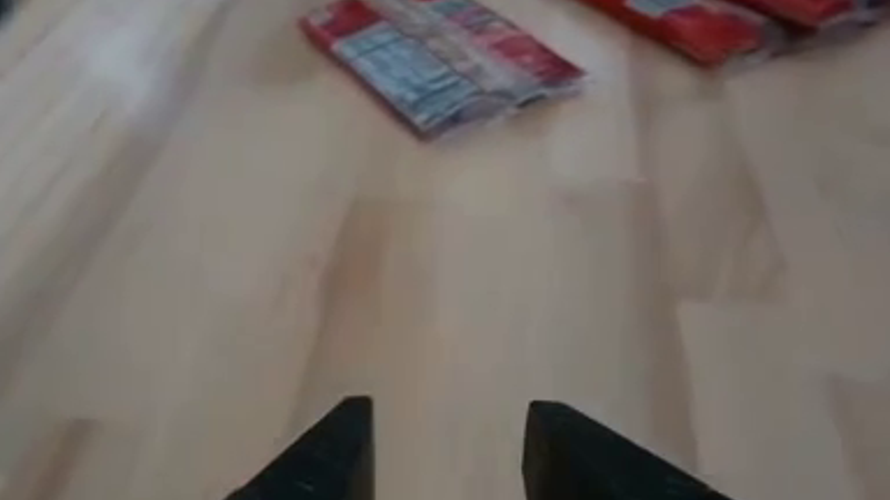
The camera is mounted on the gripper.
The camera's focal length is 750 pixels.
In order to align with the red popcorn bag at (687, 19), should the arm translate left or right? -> right
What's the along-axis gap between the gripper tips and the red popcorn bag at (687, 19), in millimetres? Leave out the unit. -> 348
